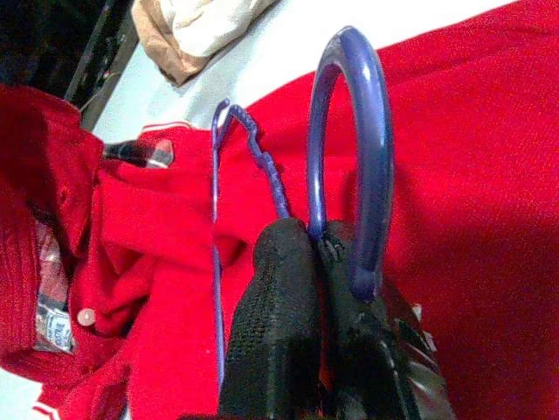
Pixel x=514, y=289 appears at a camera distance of 10 centimeters.
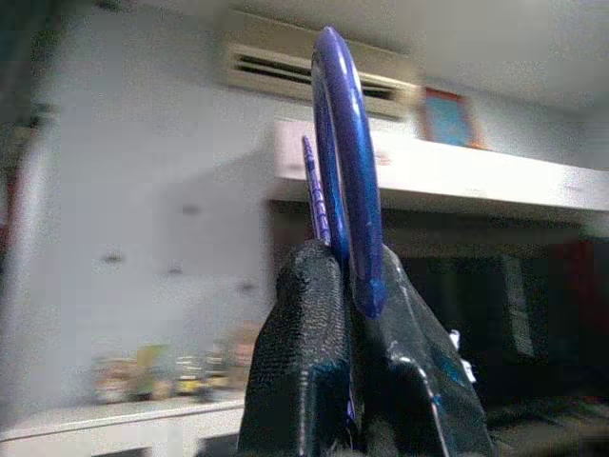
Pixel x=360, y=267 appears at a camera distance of 7 centimeters.
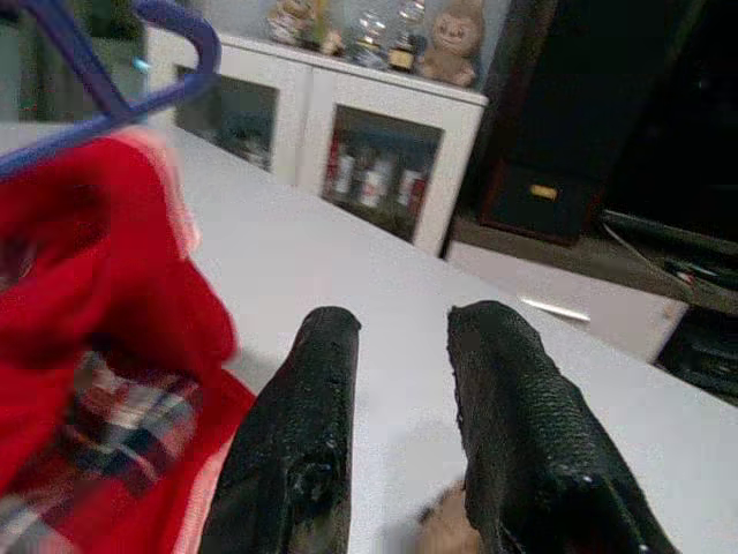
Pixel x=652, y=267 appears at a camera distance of 107 centimeters.
